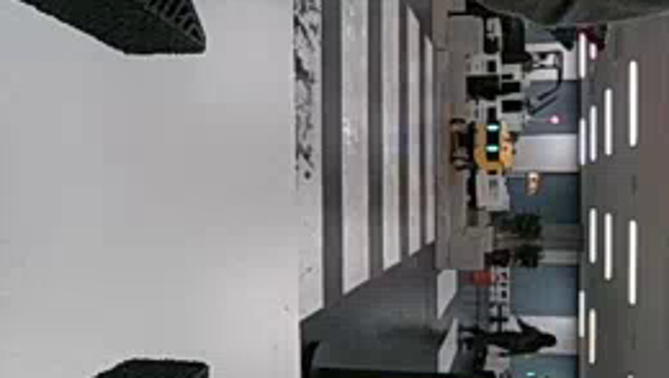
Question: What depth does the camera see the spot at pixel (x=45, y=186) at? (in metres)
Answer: 0.329m

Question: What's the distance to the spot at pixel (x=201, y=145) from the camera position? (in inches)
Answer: 18.9in

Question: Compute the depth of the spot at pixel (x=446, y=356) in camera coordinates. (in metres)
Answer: 7.097m

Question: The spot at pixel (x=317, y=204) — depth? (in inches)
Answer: 111.2in

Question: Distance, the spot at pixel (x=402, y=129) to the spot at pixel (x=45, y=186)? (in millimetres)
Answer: 4463mm

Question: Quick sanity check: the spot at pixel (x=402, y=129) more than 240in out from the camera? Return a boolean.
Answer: false

